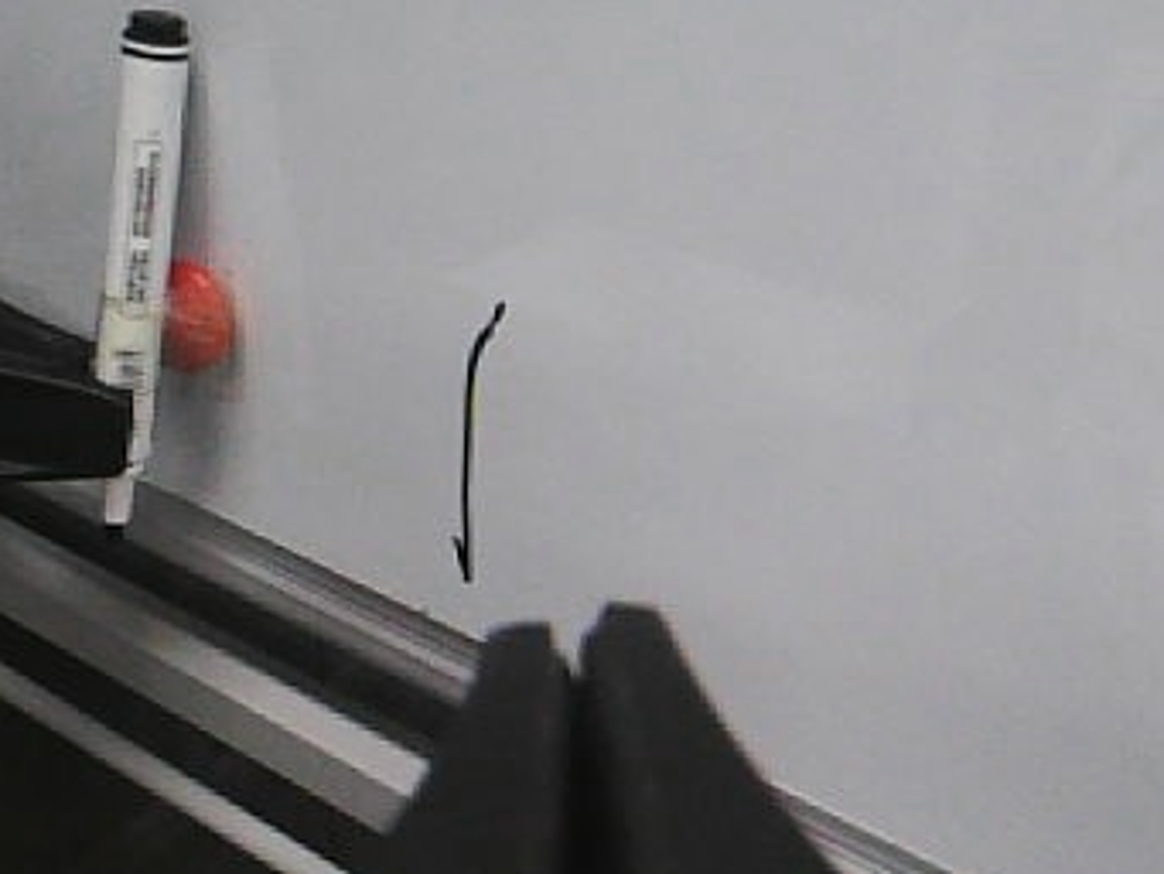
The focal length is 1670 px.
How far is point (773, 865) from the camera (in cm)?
8.0
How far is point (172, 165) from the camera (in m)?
0.39
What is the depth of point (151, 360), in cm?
40.9
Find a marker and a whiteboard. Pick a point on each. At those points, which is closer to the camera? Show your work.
Marker: at (155, 46), depth ≈ 38.5 cm
Whiteboard: at (998, 5), depth ≈ 27.0 cm
Comparison: 27.0 < 38.5
Answer: whiteboard
